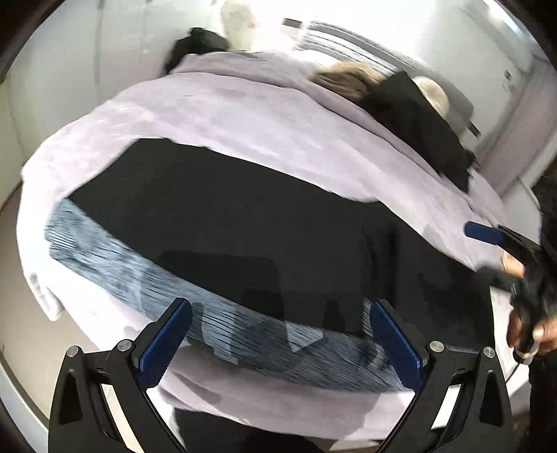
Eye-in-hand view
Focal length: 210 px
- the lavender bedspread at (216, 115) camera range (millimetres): 293
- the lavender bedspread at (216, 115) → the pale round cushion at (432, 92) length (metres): 1.766
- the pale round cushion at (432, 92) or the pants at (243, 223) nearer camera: pants
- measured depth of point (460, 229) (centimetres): 36.4
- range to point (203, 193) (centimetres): 19.5
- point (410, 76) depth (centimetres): 113.0
